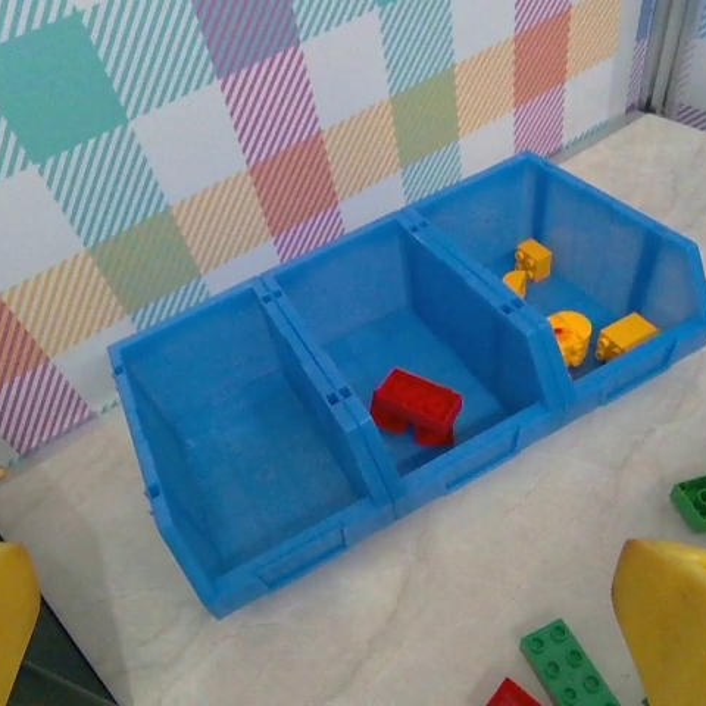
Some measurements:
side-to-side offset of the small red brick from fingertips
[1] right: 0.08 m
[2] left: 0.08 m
1

